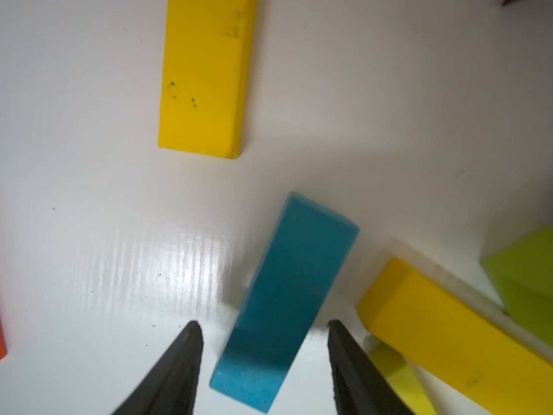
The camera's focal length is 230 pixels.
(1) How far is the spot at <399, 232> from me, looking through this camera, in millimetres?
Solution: 110 millimetres
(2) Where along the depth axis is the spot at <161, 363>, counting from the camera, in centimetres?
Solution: 7.1 centimetres
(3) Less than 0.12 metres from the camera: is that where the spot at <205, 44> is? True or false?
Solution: true
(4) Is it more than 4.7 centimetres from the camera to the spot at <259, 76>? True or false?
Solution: true
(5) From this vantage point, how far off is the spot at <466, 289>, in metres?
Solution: 0.115 metres
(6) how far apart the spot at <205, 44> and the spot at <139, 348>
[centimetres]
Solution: 13.4 centimetres
